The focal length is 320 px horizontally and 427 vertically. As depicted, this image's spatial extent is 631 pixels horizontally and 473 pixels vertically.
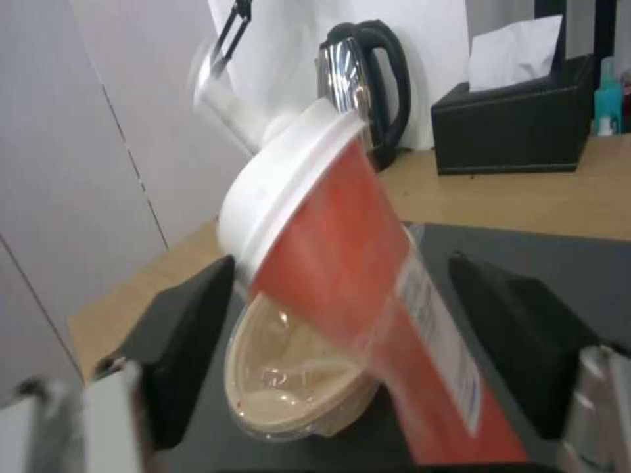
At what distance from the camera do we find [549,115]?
0.442 m

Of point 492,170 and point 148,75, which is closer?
point 492,170

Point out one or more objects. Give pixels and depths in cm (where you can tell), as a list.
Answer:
- tilted cup [355, 276]
- bowl [296, 384]: 22.9 cm

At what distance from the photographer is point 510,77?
502mm

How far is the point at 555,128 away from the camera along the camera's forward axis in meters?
0.445

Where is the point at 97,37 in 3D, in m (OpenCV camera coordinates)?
(-0.705, -0.476, 1.017)

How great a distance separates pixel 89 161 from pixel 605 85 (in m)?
1.455

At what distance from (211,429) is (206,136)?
1066mm

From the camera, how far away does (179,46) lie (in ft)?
3.727

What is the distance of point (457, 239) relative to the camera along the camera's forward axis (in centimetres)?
41.3

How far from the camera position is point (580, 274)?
0.992 ft

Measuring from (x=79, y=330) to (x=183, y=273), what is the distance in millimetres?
194

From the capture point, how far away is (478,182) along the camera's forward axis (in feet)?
1.692

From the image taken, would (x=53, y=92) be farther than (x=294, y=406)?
Yes

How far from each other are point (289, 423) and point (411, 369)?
9.7 cm

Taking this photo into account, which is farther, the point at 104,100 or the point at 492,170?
the point at 104,100

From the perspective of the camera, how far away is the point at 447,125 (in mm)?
537

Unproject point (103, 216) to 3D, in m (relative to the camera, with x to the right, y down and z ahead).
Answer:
(-0.737, -0.048, 1.094)
